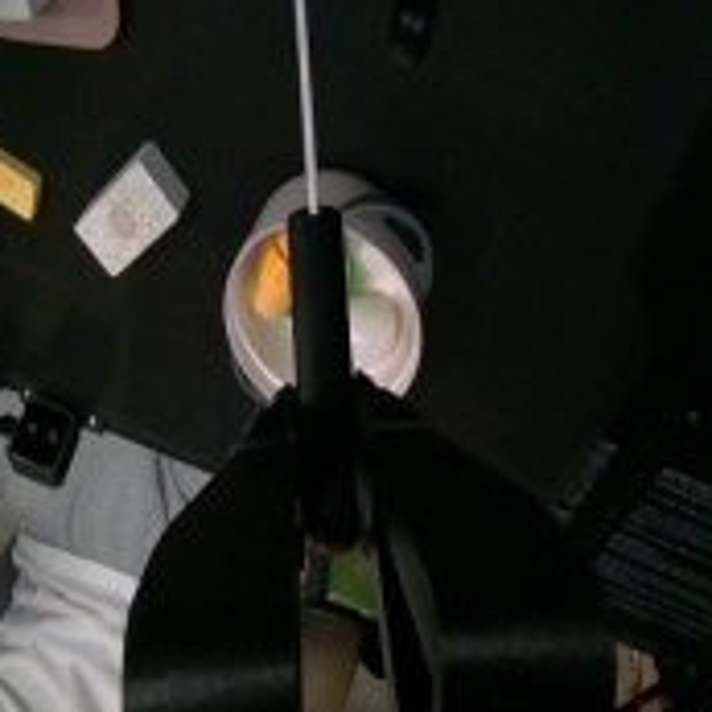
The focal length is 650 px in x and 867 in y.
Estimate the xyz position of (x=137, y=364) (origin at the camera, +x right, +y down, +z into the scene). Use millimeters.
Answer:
(-171, 5, 493)

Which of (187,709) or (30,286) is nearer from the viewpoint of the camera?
(187,709)

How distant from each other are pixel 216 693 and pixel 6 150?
1.399 ft

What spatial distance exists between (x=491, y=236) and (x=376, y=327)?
0.081 m

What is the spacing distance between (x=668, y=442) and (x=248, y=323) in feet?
0.847

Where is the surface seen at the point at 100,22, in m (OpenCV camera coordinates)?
(-0.141, -0.138, 0.343)

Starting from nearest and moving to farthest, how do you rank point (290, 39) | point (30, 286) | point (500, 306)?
point (290, 39)
point (500, 306)
point (30, 286)

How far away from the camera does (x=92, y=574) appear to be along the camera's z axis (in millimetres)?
839

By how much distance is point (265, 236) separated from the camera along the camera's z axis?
1.219 feet

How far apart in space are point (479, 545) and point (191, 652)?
0.120ft

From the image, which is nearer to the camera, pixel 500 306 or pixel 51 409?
pixel 500 306

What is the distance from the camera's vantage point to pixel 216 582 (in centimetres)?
7.8

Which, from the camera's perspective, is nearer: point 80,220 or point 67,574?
point 80,220

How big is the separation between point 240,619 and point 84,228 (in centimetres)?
38.1

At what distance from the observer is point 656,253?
0.382 metres

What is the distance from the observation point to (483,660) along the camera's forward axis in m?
0.073

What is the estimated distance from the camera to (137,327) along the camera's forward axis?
472 millimetres

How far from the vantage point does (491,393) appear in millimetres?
436

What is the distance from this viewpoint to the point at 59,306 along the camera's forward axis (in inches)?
18.84

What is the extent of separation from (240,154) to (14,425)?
0.297 m

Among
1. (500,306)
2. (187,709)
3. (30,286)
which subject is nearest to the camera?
(187,709)

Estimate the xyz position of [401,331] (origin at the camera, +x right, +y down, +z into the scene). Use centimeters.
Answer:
(2.7, -1.2, 40.2)

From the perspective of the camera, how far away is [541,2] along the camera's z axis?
0.309 meters
